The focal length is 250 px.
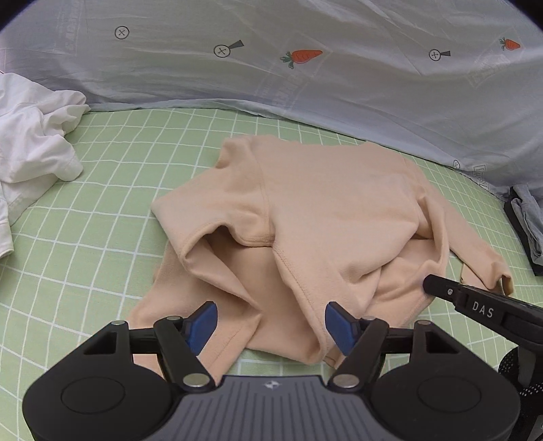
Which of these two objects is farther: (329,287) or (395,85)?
(395,85)

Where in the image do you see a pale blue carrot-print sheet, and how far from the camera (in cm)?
(305, 68), 37.1 cm

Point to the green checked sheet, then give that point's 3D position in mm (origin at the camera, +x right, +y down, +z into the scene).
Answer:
[102, 190], at (-214, -74, 267)

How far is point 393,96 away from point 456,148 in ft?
0.753

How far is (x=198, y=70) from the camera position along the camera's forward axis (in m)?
0.352

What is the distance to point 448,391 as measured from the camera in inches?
1.83

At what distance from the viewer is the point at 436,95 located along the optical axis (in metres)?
0.382

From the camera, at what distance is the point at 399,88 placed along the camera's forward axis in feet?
1.271

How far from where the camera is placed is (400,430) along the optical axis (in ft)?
0.129

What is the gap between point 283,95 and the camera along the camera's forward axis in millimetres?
417

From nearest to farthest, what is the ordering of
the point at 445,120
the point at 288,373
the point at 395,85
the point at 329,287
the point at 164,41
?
the point at 329,287, the point at 288,373, the point at 164,41, the point at 395,85, the point at 445,120

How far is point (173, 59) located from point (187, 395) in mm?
476

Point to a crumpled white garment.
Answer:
(31, 149)

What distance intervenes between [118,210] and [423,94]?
0.583m

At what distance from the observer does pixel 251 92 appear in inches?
15.94

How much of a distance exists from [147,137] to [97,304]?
0.865ft

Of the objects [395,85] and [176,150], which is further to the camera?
[395,85]

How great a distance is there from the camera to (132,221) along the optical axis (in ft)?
0.832

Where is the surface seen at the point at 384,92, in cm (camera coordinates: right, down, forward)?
(22.6, -31.1, 40.1)

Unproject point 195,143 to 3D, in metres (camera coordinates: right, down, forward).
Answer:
(-0.111, -0.155, 0.343)
